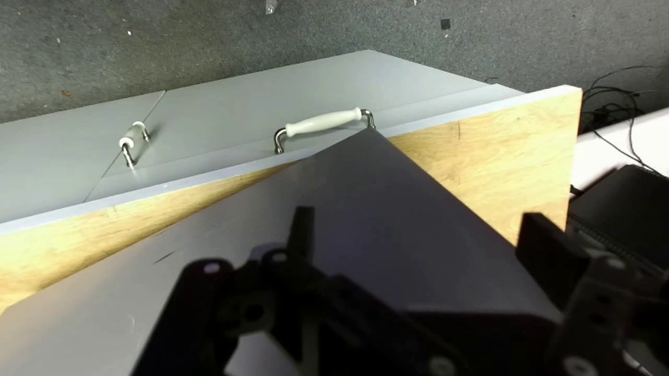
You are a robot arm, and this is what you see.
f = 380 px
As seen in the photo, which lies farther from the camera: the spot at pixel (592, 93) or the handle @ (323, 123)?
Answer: the spot at pixel (592, 93)
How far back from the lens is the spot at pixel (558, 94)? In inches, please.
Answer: 17.9 inches
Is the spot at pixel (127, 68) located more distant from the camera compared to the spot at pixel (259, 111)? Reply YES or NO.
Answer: YES
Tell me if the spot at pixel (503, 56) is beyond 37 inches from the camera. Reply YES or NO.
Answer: YES
